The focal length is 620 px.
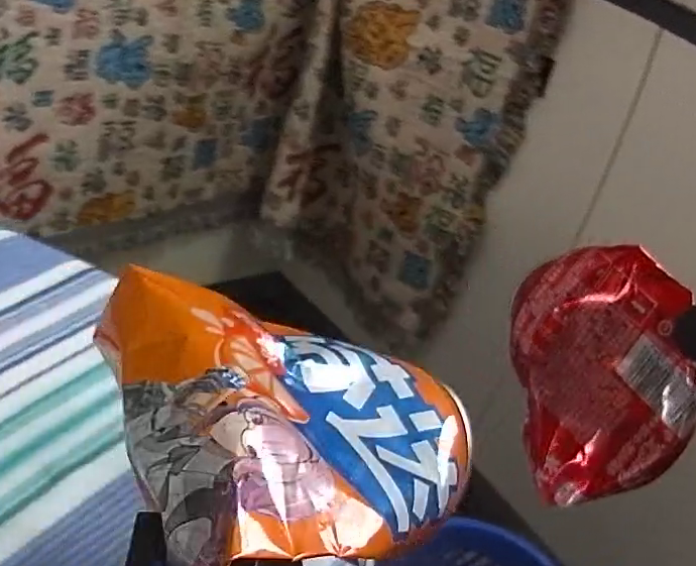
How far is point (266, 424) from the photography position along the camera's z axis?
0.10 m

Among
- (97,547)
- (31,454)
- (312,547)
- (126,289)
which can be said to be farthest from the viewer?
(31,454)

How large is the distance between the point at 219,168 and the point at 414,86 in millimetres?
302

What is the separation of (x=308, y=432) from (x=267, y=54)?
0.77m

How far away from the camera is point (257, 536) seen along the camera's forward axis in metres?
0.09

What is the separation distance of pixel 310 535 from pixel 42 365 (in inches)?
9.75

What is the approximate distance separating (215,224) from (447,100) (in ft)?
1.32

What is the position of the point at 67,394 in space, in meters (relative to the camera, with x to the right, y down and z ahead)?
(-0.136, 0.053, 0.278)

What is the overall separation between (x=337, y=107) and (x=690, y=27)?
0.47 meters

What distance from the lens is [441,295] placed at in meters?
0.82

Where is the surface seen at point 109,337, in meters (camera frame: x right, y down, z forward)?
(-0.053, 0.012, 0.132)

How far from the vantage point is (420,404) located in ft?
0.46

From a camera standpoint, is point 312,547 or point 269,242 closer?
point 312,547

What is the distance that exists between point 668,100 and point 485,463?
0.53 m

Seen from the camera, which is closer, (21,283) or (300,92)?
(21,283)

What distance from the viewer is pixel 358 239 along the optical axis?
0.86m

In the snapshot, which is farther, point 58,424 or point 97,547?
point 58,424

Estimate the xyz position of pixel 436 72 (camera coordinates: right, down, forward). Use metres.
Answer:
(0.113, -0.252, 0.716)

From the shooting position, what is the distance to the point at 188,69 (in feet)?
2.39

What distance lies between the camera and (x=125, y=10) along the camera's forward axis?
62.9 centimetres

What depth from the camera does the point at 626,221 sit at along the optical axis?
63.3cm

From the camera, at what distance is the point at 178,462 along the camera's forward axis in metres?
0.10

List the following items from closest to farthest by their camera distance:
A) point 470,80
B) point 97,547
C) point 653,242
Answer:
point 97,547 < point 653,242 < point 470,80
